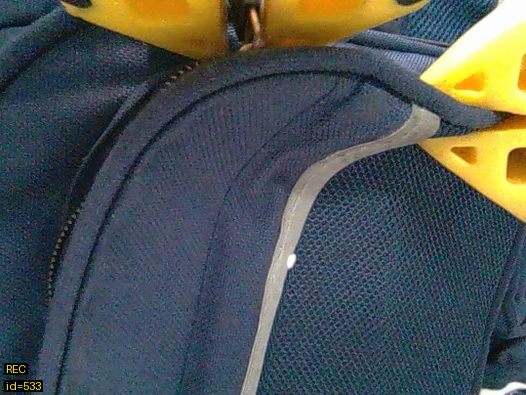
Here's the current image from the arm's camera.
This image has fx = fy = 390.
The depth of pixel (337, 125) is 3.1 inches.
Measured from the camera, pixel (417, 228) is 4.6 inches away.
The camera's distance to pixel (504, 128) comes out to 3.6 inches.
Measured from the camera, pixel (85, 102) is 3.4 inches away.
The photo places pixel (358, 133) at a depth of 3.2 inches.
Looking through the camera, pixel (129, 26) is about 2.7 inches away.
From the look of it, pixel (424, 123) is 3.3 inches from the camera.
